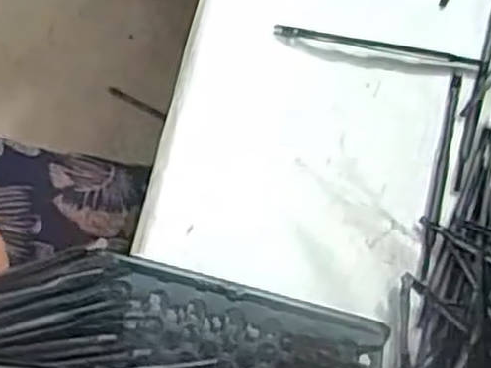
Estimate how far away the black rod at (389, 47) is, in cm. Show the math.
Edge pixels: (272, 29), (481, 65)
Actual size ≈ 13.2 cm
Apparent size = √((481 − 272)² + (65 − 29)²) = 212 px
Focal length ≈ 780 px
Distance from the camera = focal length × actual size / apparent size = 780 × 13.2 / 212 = 48.6 cm
